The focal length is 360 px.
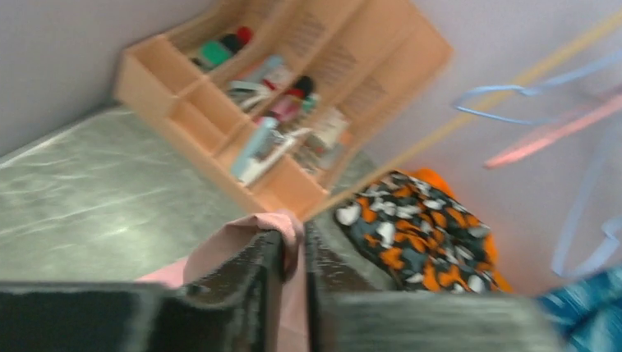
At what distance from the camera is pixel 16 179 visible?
397mm

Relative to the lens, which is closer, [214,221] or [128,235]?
[128,235]

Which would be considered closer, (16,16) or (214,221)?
(16,16)

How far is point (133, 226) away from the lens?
0.445m

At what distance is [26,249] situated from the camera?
1.225ft

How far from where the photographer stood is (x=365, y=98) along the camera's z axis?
0.699 metres

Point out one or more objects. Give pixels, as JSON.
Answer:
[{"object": "shorts", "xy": [245, 231]}]

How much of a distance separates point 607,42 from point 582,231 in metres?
0.351

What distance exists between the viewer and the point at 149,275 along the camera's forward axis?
0.423 meters

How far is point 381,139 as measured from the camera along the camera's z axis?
0.765 metres

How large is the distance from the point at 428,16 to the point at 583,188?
0.412 metres

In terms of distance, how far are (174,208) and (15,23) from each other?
0.263 meters

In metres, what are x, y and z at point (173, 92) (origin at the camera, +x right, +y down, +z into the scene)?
(-0.196, -0.119, 0.505)

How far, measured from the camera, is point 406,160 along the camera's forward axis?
762 mm

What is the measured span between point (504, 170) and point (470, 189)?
79mm

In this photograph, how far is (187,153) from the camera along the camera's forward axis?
0.522 m

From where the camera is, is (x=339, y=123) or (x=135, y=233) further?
(x=339, y=123)

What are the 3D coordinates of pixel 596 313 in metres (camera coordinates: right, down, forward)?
(0.379, 0.183, 0.463)
